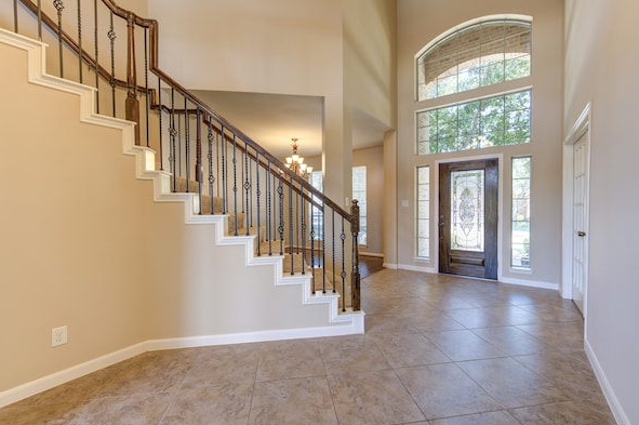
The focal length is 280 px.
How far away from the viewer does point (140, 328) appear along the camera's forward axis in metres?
2.34

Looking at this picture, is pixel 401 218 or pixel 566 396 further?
pixel 401 218

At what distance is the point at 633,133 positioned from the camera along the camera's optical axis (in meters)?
1.48

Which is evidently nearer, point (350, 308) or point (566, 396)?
point (566, 396)

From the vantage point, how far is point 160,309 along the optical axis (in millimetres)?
2399

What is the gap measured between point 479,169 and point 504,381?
3512 millimetres

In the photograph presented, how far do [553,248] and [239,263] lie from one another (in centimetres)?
434

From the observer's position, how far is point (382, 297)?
3754mm

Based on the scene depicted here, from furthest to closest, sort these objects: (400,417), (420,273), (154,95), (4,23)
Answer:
(420,273) > (154,95) > (4,23) > (400,417)

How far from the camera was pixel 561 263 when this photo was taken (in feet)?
12.3

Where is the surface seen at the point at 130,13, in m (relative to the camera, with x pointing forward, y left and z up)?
(2.34, 1.59, 1.67)

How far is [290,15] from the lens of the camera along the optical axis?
368 centimetres

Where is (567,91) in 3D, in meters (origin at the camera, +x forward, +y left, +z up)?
(3.46, -3.11, 1.52)

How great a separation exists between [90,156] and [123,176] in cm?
25

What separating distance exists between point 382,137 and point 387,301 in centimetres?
375

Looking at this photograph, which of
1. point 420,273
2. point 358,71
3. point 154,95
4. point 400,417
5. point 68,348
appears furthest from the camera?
point 420,273

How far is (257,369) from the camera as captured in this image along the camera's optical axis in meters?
2.10

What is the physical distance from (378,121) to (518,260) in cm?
317

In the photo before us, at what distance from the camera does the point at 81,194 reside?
2.02 meters

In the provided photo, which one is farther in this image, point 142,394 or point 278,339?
point 278,339

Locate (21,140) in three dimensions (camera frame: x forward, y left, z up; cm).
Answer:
(177, 187, 46)

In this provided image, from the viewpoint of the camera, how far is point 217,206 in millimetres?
3127

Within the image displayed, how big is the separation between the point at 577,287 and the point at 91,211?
5.10 m
